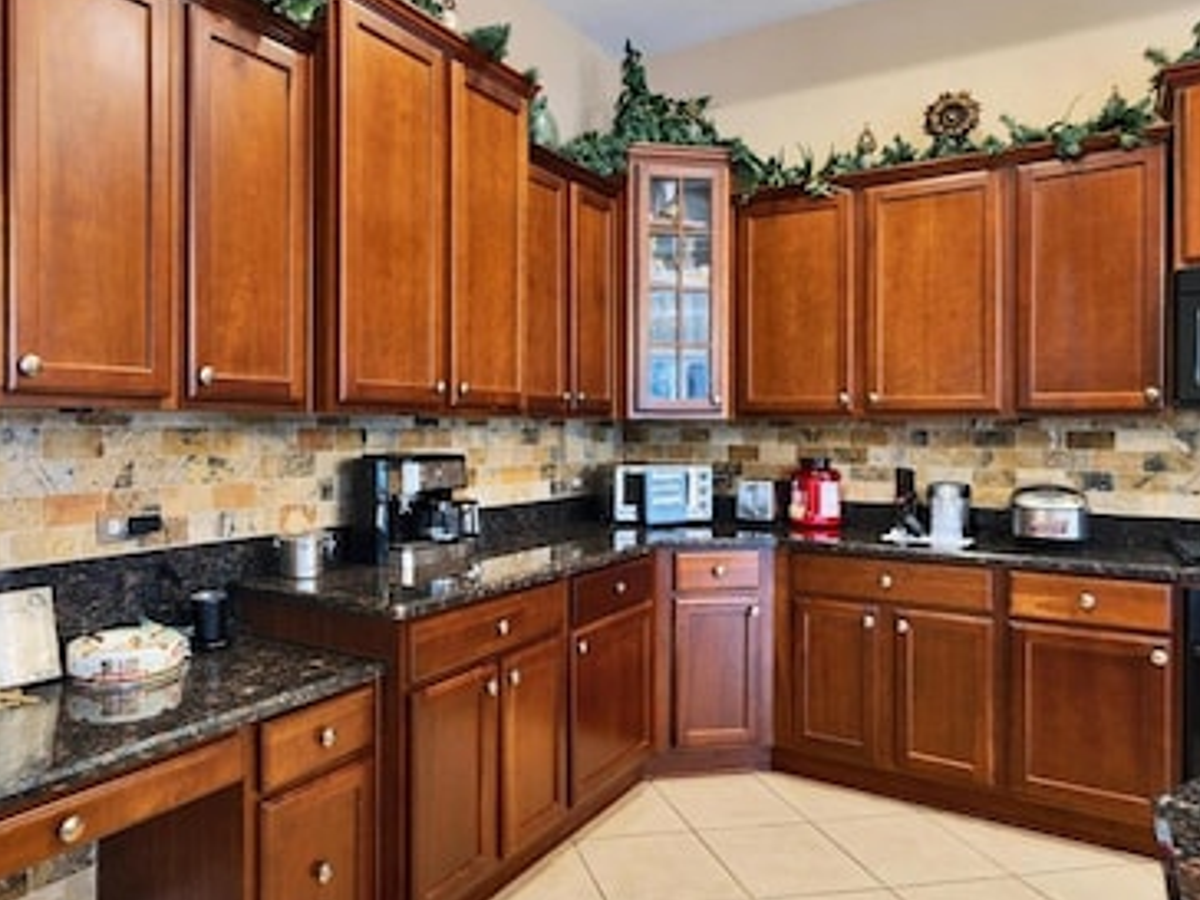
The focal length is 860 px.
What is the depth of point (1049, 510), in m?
3.16
